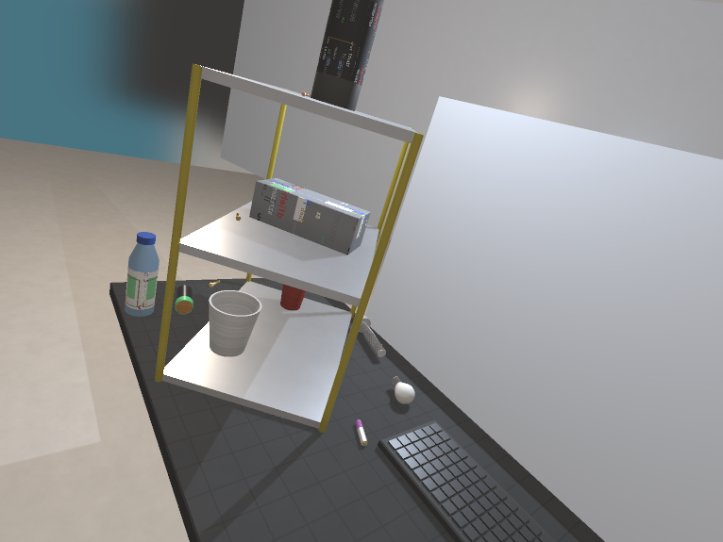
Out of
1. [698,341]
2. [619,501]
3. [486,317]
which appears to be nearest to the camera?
[698,341]

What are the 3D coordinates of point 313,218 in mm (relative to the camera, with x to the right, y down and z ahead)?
(-80, -89, 683)

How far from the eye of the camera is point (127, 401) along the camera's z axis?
148.6 cm

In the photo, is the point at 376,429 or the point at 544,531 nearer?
the point at 544,531

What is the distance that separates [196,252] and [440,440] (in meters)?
0.473

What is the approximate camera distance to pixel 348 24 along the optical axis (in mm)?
596

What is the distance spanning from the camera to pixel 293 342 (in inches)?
31.24

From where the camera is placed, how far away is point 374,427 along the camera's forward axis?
26.09 inches

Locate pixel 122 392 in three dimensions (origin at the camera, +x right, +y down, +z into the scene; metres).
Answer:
(-0.902, 0.459, 1.514)

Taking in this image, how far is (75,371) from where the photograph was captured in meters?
1.538

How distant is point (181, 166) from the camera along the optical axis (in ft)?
1.630

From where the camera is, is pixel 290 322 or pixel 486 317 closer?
pixel 290 322

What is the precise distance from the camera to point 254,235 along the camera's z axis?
644mm

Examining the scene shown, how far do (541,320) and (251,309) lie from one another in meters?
0.634

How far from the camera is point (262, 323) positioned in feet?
2.701

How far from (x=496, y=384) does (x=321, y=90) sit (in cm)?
78.3

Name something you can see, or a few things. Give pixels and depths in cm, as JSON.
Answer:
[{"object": "battery", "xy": [184, 300], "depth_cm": 78.3}, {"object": "bulb", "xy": [403, 391], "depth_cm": 72.4}, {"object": "cup", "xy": [228, 326], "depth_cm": 66.2}, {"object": "bottle", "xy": [142, 276], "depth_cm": 71.8}]

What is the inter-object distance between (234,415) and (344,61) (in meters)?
0.556
